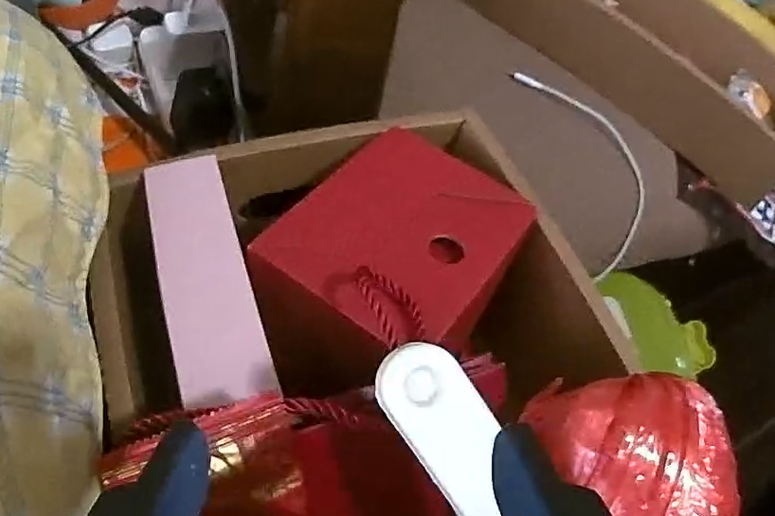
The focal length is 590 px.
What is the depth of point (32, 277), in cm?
18.3
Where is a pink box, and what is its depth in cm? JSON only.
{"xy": [218, 342], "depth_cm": 24.6}
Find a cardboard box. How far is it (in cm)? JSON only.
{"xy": [649, 46], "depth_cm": 48.8}
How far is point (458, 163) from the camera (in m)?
0.316
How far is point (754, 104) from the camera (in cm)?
55.7
